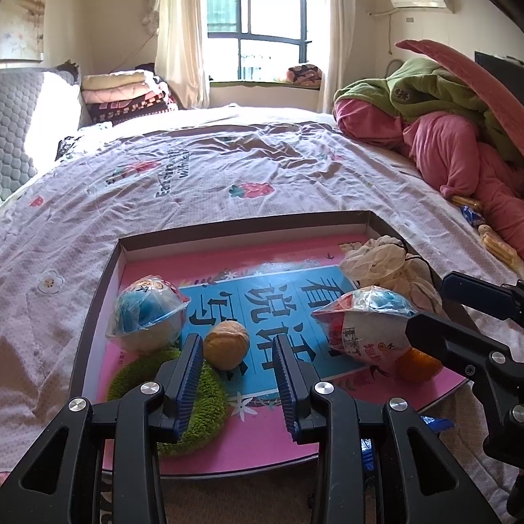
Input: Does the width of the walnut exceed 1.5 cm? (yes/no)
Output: yes
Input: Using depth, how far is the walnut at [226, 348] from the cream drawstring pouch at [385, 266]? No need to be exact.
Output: 14 cm
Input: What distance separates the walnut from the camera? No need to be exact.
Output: 15 cm
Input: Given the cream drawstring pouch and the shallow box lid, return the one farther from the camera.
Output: the shallow box lid
